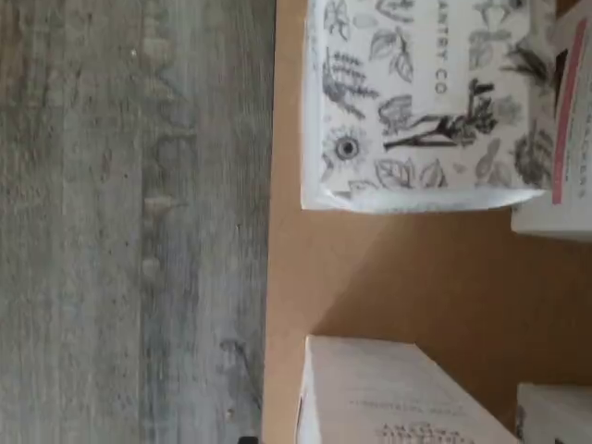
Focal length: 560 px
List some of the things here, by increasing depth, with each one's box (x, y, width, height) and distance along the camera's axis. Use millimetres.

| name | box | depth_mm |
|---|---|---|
| white floral box | [302, 0, 253, 213] | 148 |
| white cardboard box | [295, 337, 223, 107] | 221 |
| white cardboard box | [512, 0, 80, 240] | 269 |
| white cardboard box | [517, 384, 75, 60] | 294 |
| brown cardboard sheet | [263, 0, 329, 444] | 335 |

